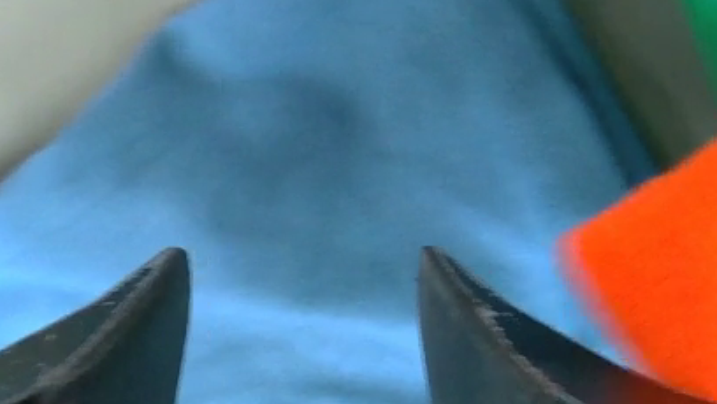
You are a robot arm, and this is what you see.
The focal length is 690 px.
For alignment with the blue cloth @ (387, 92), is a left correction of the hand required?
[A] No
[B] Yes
[A] No
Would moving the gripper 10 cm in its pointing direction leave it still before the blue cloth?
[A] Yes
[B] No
[B] No
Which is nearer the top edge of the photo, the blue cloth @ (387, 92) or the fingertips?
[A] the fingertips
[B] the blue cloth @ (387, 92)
[B] the blue cloth @ (387, 92)
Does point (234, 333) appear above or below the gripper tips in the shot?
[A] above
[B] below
[B] below
